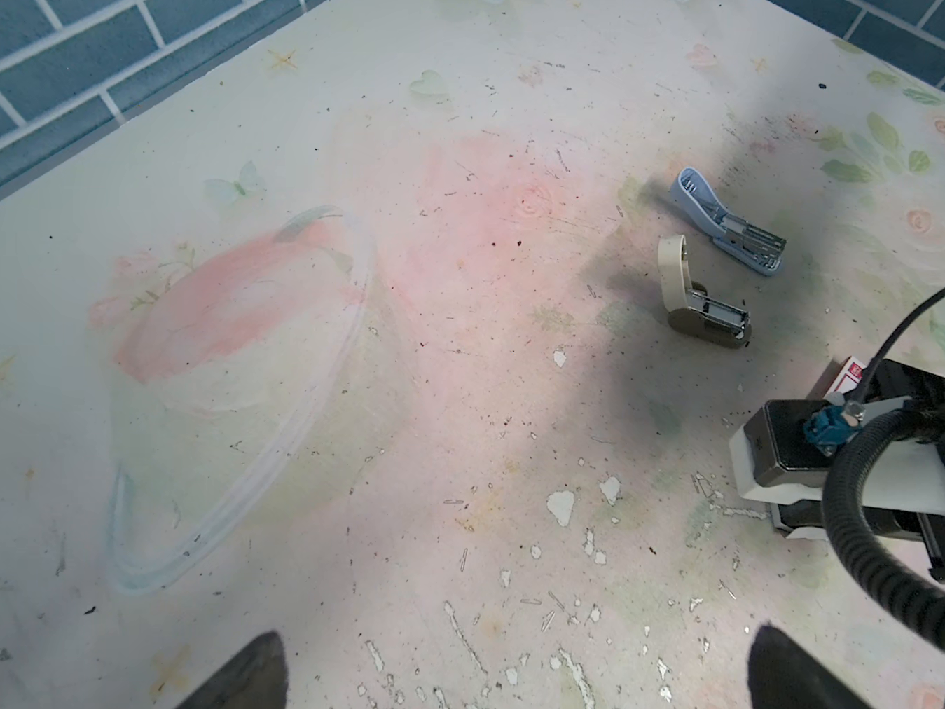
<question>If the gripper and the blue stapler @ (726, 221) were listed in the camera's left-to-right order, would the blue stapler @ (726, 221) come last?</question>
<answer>Yes</answer>
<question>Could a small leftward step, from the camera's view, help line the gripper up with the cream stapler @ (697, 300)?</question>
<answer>No</answer>
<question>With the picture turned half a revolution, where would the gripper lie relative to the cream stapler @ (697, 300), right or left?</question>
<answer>Right</answer>
